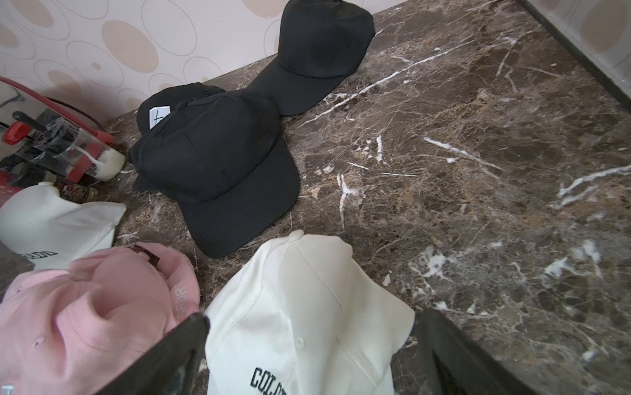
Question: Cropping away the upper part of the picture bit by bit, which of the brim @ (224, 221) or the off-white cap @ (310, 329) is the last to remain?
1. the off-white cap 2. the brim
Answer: 1

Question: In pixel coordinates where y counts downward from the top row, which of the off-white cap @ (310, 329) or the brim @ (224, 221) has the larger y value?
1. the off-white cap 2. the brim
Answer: 1

